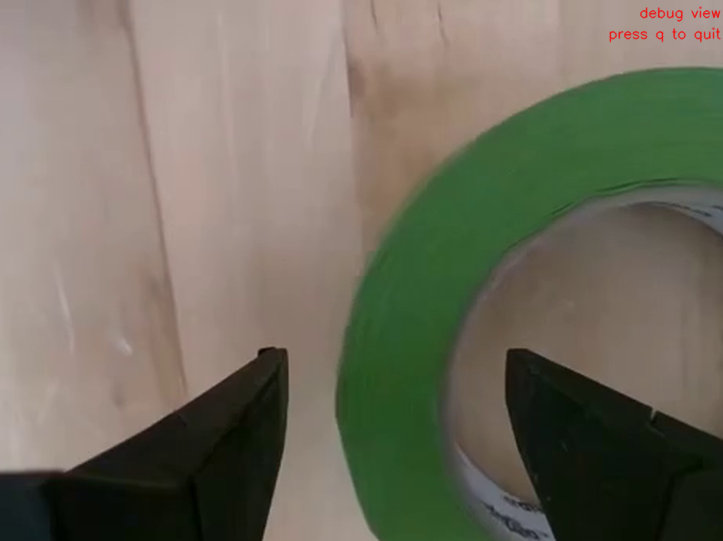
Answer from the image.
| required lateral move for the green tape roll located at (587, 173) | right |
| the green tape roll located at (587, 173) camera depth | 89 millimeters |
